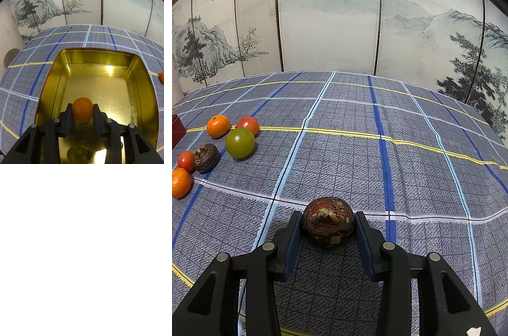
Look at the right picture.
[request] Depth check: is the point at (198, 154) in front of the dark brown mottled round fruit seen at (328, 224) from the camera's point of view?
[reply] no
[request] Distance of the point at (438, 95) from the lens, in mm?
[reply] 395
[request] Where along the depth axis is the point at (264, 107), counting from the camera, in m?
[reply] 0.253
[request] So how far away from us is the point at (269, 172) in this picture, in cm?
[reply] 15.3
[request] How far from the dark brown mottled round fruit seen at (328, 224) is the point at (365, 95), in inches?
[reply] 11.1
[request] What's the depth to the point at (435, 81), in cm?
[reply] 57.4
